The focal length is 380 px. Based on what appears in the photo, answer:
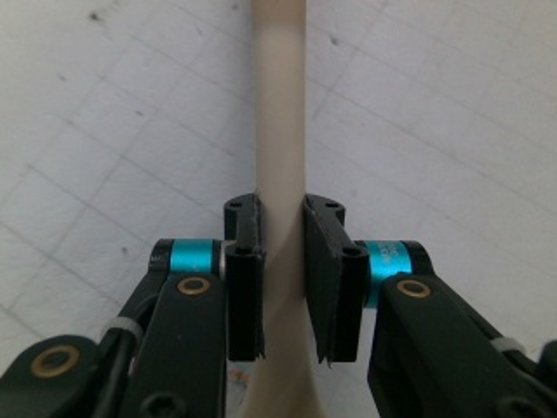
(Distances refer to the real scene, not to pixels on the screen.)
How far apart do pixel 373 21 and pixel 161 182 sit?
0.097 meters

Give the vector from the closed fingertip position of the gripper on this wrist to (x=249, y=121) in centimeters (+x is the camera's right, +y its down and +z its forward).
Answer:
(-1.0, -3.6, 1.4)

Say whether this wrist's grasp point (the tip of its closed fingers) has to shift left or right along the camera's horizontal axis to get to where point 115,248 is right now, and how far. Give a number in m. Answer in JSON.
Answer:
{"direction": "left", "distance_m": 0.050}

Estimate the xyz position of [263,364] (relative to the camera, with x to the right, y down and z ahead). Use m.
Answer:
(-0.004, 0.036, 0.088)

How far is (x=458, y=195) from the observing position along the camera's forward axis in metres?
0.128

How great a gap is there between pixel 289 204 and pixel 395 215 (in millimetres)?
44

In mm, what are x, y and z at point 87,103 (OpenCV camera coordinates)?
(-65, -36, 123)

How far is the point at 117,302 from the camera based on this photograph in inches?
4.26

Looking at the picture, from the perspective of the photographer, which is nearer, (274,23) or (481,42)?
(274,23)

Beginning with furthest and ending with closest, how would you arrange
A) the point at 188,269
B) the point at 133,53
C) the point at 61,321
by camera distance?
1. the point at 133,53
2. the point at 61,321
3. the point at 188,269

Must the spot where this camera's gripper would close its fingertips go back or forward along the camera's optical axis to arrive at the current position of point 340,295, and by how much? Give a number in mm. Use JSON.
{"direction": "back", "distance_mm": 38}

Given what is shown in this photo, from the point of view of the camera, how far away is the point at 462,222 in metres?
0.126

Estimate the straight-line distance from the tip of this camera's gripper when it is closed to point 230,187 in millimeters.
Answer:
22

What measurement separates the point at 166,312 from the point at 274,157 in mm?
50

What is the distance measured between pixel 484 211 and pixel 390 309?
0.077 m

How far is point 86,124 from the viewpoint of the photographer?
0.397 feet

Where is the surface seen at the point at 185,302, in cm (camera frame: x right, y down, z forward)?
(-1.6, 1.6, 6.3)

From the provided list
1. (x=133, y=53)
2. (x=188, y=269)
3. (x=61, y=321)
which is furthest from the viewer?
(x=133, y=53)

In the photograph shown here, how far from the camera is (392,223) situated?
12.4 centimetres

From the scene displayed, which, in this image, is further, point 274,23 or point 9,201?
point 9,201

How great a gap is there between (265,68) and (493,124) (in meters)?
0.088

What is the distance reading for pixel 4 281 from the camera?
0.348 ft

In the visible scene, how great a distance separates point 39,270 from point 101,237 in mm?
21

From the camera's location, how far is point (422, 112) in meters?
0.134

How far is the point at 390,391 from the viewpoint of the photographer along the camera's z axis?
0.232ft

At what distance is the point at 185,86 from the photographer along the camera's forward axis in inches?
5.04
